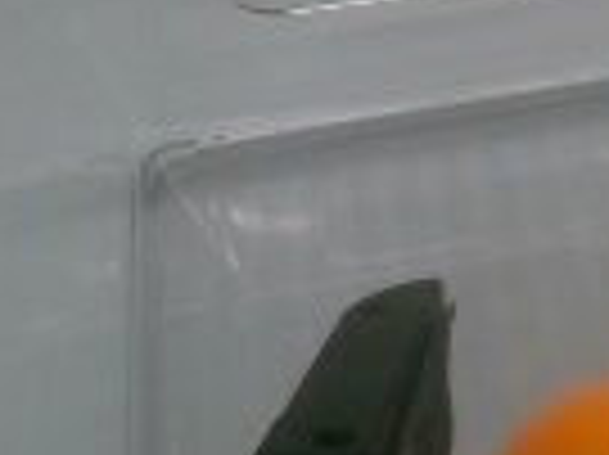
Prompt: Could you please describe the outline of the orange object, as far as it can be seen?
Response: The part of it in view has a smoothly rounded, curved outline.

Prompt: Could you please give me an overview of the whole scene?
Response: The photo shows the corner of what looks like a clear or pale plastic container, with a raised rim against a grey background. A dark, greenish-grey angular object rises from the bottom edge, and part of a bright orange object shows in the lower right corner.

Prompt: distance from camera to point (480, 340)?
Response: ~0.201m

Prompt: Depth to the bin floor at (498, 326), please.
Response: ~0.201m

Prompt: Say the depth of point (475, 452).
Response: ~0.188m

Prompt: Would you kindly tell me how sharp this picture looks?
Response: The picture looks soft and rather blurry, with little fine detail.

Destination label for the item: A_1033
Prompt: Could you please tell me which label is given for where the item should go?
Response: A_1033

